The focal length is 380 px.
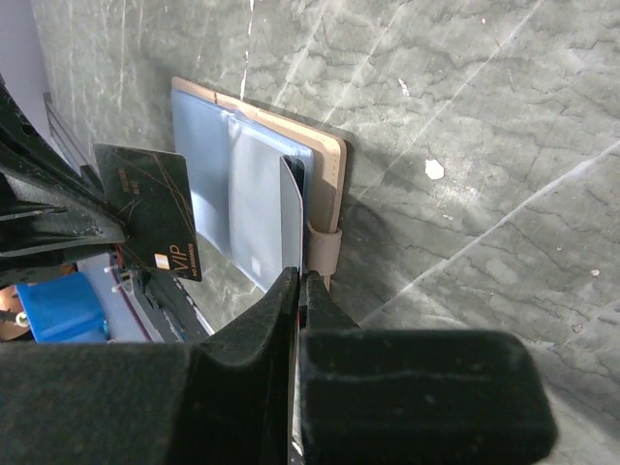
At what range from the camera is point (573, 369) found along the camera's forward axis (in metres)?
0.11

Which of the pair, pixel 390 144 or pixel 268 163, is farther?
pixel 268 163

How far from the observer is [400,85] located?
131 mm

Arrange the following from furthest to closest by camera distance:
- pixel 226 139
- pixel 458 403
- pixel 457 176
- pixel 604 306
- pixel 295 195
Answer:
pixel 226 139, pixel 295 195, pixel 457 176, pixel 604 306, pixel 458 403

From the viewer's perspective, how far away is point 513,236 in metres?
0.12

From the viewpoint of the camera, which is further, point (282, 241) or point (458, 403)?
point (282, 241)

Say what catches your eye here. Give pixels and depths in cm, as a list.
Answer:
- marbled green table (464, 145): 12.0 cm
- credit card (156, 217): 21.7 cm

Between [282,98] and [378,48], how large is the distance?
0.06 meters

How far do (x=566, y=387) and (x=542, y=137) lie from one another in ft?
0.25

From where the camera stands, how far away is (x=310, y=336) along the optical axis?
0.04m

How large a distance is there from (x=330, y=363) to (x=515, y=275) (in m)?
0.11

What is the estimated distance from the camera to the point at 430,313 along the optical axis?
0.484 feet

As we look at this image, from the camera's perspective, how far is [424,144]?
0.13 m

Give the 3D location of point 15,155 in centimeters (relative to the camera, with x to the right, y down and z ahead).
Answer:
(-16.4, -4.1, 20.5)

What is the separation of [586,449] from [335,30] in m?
0.17

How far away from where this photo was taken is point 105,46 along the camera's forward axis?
13.33 inches

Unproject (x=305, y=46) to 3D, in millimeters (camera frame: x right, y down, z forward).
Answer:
(-5, -77, 159)

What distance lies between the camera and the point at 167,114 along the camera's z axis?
10.95 inches
